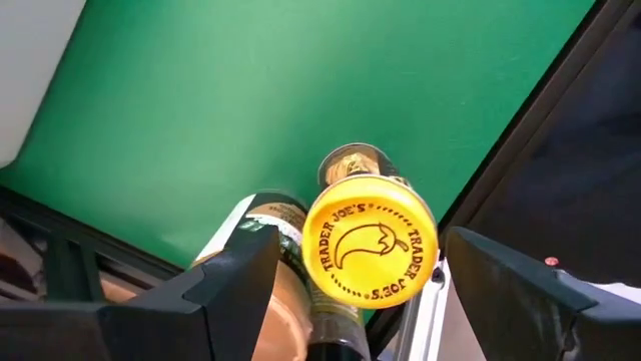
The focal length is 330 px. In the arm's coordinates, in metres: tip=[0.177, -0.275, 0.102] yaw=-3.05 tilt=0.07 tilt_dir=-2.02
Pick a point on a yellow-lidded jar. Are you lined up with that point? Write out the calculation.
Yellow-lidded jar: pixel (371, 244)
Going straight down, the gripper lands at: (350, 231)
Offset right in the picture: about 0.008 m
Offset up in the picture: about -0.005 m
Picture right, in the arm's axes = (cos(yaw), sin(yaw)) = (cos(-3.05), sin(-3.05)) = (-0.996, -0.091)
Picture up, in the arm's axes = (-sin(yaw), cos(yaw)) = (0.091, -0.996)
Move = offset right * picture right + offset up * picture up = 0.008 * (-0.996, -0.091) + (-0.005) * (0.091, -0.996) = (-0.008, 0.004) m
Goal = tip + move = (0.177, -0.275) + (-0.008, 0.004) = (0.169, -0.271) m
Length of the move = sqrt((-0.008)^2 + 0.004^2) = 0.009 m
Lined up (within 0.02 m)? 0.009 < 0.02, so yes
